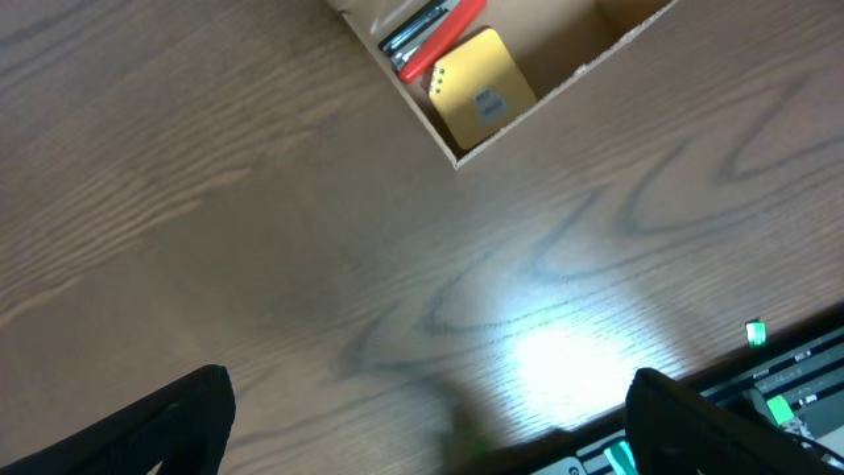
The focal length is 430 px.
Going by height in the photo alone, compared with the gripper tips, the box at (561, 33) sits higher.
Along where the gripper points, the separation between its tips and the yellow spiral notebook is 329 mm.
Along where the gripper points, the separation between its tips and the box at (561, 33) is 351 mm.
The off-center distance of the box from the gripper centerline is 121 mm right.
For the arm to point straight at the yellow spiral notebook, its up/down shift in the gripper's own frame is 20 mm up.
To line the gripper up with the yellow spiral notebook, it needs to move 48 mm right.
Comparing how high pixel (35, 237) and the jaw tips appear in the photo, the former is higher.
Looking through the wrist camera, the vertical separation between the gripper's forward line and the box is 69 mm up.
